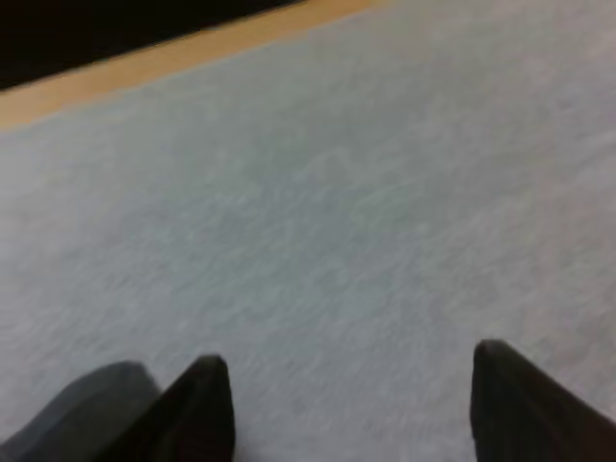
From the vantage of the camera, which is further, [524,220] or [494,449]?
[524,220]

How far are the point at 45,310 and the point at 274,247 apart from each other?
0.539 ft

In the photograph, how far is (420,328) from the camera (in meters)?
0.41

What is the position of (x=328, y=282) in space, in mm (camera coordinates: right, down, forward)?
(6, 30, 422)

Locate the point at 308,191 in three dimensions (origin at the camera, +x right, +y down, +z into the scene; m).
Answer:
(-0.009, -0.039, 0.459)

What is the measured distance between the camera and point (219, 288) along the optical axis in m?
0.42

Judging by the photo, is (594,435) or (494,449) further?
(494,449)

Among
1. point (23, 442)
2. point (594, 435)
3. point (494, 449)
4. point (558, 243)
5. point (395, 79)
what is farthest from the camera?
point (395, 79)

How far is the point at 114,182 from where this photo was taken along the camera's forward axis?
0.46 m

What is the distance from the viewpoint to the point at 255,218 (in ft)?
1.47

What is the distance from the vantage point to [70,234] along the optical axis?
438mm

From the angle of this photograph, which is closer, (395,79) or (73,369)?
(73,369)

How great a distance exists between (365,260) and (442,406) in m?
0.12

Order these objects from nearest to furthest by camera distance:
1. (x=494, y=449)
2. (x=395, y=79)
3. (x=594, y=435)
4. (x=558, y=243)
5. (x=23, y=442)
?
(x=594, y=435), (x=494, y=449), (x=23, y=442), (x=558, y=243), (x=395, y=79)

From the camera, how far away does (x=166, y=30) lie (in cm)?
54.7

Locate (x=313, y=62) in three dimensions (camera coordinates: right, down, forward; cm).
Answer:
(-0.6, -15.9, 52.5)

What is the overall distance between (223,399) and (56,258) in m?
0.37

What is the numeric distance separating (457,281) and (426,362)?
6.6 centimetres

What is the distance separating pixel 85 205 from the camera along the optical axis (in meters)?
0.45

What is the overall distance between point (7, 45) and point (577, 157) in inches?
20.07

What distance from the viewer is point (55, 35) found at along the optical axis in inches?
21.39

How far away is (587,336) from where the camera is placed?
406 mm

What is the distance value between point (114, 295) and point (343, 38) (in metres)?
0.30
